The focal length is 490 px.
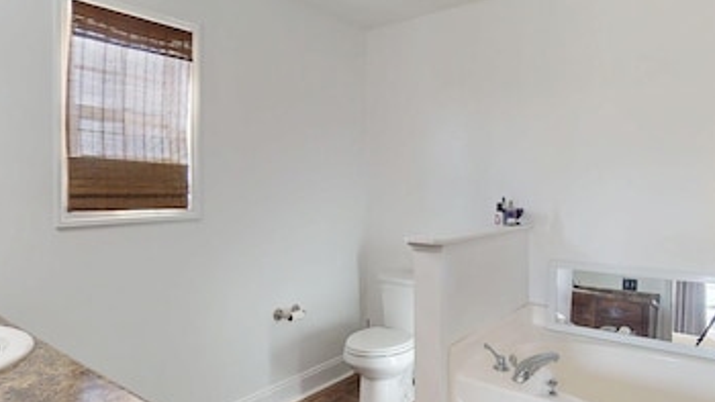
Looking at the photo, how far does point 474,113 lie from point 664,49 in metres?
0.97

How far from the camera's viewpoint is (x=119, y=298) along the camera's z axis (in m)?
2.06

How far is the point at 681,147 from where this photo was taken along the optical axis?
8.33 ft

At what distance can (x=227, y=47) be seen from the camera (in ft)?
8.26

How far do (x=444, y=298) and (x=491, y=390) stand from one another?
0.39 m

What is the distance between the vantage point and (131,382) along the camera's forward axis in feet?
6.91

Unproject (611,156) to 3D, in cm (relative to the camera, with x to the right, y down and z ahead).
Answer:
(129, -24, 271)

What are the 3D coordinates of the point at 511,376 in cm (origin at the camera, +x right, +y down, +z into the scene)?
(62, 72, 213)

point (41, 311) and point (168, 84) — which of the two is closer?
point (41, 311)

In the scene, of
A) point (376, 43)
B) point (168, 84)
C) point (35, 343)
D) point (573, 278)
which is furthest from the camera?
point (376, 43)

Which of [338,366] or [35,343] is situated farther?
[338,366]

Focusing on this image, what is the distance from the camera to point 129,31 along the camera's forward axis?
2084mm

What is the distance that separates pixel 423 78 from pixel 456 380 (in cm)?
195

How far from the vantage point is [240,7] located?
257 cm

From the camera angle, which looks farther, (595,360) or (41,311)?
(595,360)

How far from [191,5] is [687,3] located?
7.81 feet

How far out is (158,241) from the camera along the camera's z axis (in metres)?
2.21

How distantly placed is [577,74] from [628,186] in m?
0.65

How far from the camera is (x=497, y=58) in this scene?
9.92 ft

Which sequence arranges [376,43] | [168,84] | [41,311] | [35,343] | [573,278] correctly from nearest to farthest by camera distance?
[35,343] → [41,311] → [168,84] → [573,278] → [376,43]

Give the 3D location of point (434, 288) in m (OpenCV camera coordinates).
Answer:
(0.31, 0.37, 2.13)

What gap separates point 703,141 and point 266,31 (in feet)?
7.38

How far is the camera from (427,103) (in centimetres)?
329
